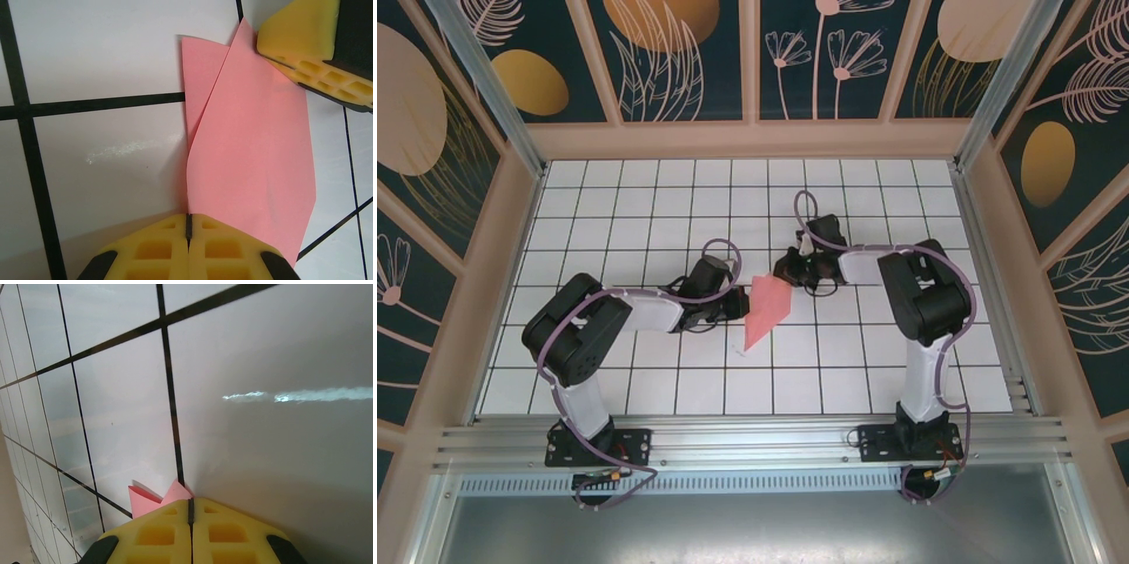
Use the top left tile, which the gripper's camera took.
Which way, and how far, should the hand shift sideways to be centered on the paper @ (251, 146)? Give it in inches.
right 1.3 in
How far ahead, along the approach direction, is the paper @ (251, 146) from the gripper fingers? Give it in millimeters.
about 36 mm
